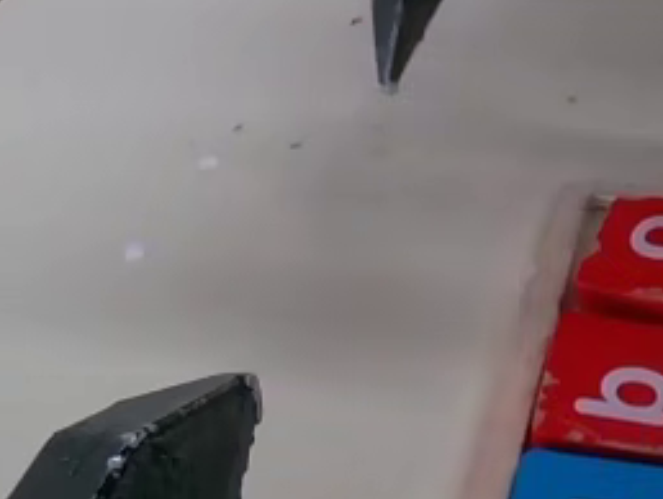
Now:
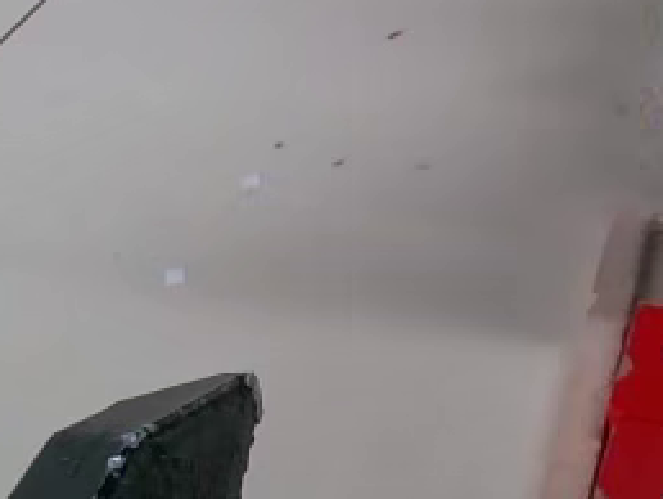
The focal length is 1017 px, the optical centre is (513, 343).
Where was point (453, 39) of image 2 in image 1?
hidden
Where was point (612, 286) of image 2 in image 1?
[552, 256]
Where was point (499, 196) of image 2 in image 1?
[447, 177]
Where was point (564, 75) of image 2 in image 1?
[513, 64]
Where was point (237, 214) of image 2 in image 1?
[196, 193]
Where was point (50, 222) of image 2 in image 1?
[15, 199]
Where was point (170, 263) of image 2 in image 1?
[131, 238]
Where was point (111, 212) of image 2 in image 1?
[75, 190]
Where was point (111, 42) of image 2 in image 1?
[79, 29]
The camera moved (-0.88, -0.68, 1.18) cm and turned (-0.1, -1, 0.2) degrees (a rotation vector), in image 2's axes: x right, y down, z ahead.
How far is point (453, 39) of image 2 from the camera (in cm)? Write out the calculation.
Match in image 1: hidden, so can't triangulate
Depth by eye ≈ 28.1 cm
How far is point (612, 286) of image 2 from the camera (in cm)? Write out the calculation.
Match in image 1: (552, 256)
Lens distortion: small
Without the rotation = (552, 256) rotated by (0.1, 1, -0.2) degrees = (569, 254)
Parallax in x = 569 − 612 = -43 px
Pixels from centre = 569 − 513 = 56 px
Depth = (focal length × move right − pixels from centre × move ahead) / parallax = (1017 × (-0.88) − 56 × 1.18) / (-43) = (-894.96 − 66.08) / (-43) = -961.04 / (-43) = 22.3 cm
